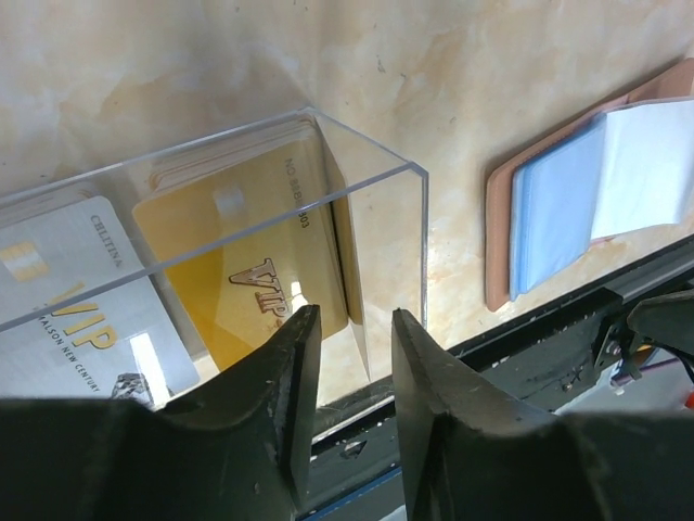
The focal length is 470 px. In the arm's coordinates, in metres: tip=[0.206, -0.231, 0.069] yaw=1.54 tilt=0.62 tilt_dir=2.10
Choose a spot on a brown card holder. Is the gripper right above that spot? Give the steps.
Brown card holder: at (671, 86)
Going straight down, the gripper lands at: (312, 278)
Gap right in the image ≈ 0.243 m
Gap up in the image ≈ 0.040 m
Image right, in the arm's axes = (cos(yaw), sin(yaw)) = (cos(1.54), sin(1.54)) = (0.031, 1.000)
Image up, in the arm's axes = (-sin(yaw), cos(yaw)) = (-1.000, 0.031)
Move = gap right × image right + gap up × image up = 0.243 × (0.031, 1.000) + 0.040 × (-1.000, 0.031) = (-0.032, 0.244) m
Goal = tip + move = (0.206, -0.231) + (-0.032, 0.244) = (0.174, 0.013) m
Length of the move = √((-0.032)² + 0.244²) = 0.246 m
Lined up (within 0.02 m)? 0.246 ≥ 0.02, so no
